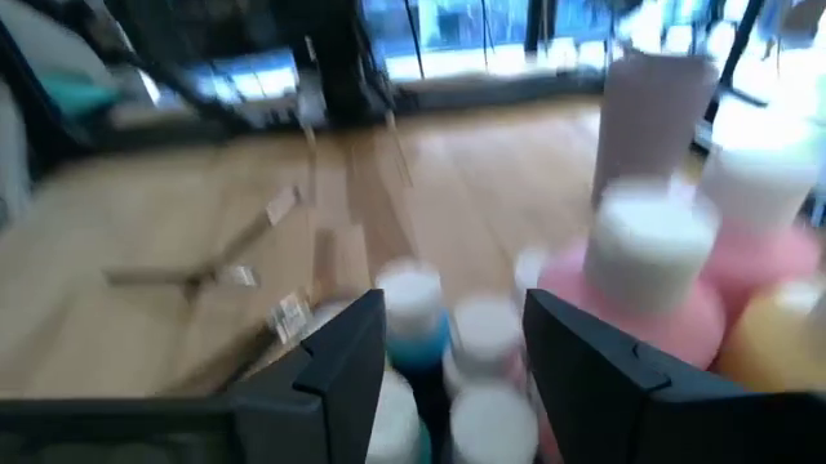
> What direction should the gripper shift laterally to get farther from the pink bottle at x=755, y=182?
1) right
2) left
2
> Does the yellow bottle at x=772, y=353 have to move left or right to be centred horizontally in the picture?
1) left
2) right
1
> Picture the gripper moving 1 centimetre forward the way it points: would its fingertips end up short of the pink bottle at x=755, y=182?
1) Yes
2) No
1
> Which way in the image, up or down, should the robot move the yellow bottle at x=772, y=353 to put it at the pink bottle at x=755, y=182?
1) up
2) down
1
